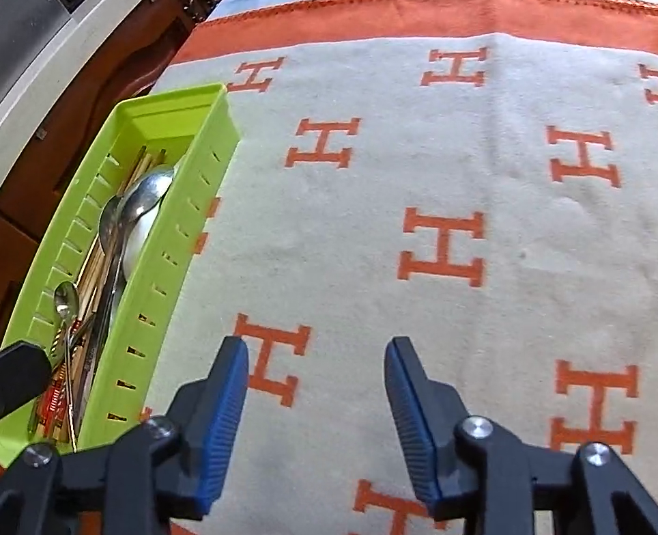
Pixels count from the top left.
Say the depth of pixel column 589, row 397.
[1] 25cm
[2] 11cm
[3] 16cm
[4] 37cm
[3] 16cm
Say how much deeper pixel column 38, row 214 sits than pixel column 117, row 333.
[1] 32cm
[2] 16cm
[2] 16cm
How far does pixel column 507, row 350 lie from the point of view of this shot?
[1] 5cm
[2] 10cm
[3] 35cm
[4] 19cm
[4] 19cm
